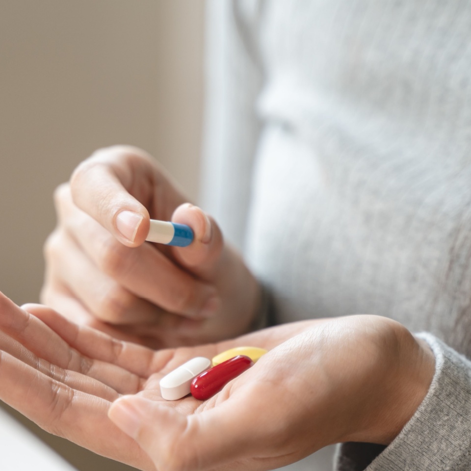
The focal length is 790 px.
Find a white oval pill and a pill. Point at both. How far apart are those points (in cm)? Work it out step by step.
White oval pill: pixel (182, 379), depth ≈ 23.9 cm
Pill: pixel (218, 377), depth ≈ 23.9 cm
Difference in the image plane ≈ 1.1 cm
Depth difference = 23.9 - 23.9 = 0.0 cm
Straight-line distance = √(difference in the image plane² + depth difference²) = √(1.1² + 0.0²) = 1.1 cm
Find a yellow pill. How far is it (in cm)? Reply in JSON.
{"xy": [239, 352], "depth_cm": 25.6}
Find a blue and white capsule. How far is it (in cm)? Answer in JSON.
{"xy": [170, 233], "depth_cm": 25.3}
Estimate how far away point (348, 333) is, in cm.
21.2
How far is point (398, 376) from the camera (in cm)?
21.3
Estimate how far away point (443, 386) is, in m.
0.211
